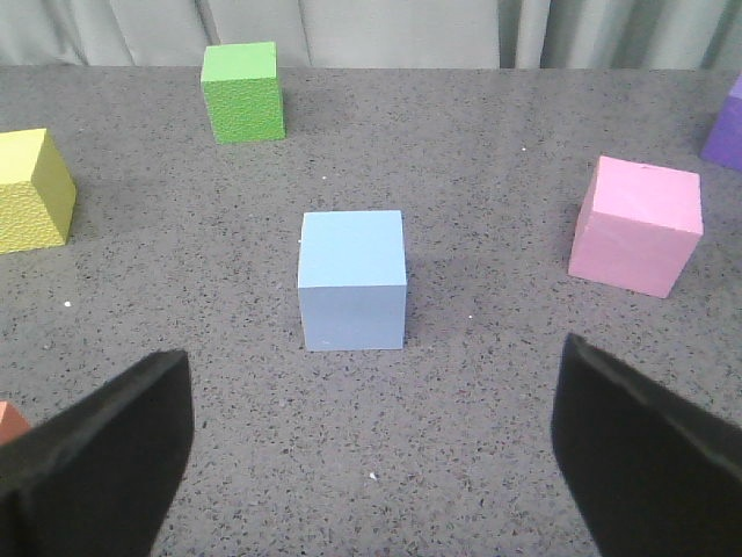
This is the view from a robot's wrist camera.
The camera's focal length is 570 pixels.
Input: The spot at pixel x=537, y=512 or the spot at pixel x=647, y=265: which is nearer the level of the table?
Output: the spot at pixel x=537, y=512
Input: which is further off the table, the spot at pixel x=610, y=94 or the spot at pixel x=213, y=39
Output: the spot at pixel x=213, y=39
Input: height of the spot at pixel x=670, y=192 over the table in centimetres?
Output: about 6.0 centimetres
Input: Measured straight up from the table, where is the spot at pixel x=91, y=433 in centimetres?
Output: about 22.5 centimetres
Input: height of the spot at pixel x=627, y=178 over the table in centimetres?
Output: about 6.0 centimetres
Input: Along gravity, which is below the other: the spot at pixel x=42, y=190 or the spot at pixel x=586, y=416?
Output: the spot at pixel x=42, y=190
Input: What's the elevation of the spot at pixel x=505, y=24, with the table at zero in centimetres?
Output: about 3.8 centimetres
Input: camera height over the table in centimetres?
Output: about 29.3 centimetres
